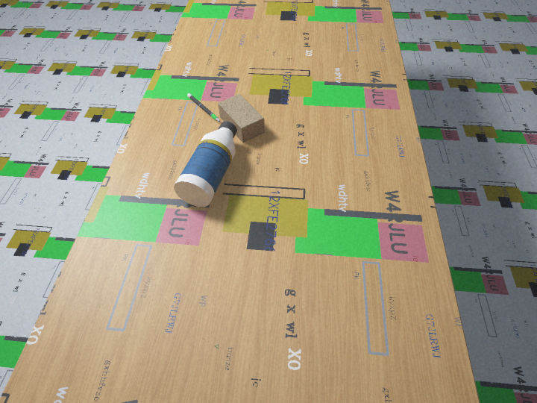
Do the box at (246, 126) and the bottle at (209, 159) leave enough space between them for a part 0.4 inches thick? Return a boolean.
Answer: False
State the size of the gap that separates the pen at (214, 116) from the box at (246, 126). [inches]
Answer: Approx. 0.2 inches.
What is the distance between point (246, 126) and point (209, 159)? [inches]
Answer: Approx. 4.3 inches.
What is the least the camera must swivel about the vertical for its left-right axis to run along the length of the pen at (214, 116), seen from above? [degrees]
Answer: Approx. 49 degrees.
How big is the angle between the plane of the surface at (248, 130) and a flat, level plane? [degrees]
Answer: Approx. 90 degrees.
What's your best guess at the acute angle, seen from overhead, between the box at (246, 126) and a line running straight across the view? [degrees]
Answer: Approx. 56 degrees.
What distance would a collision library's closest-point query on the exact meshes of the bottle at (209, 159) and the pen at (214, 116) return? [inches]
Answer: Approx. 1.8 inches.
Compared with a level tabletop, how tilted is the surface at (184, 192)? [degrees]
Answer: Approx. 90 degrees.
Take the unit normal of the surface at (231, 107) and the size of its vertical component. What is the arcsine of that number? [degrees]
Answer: Approx. 90 degrees.
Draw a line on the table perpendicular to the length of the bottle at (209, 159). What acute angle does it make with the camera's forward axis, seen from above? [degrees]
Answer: Approx. 72 degrees.
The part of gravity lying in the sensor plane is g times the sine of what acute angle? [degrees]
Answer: Approx. 36 degrees.
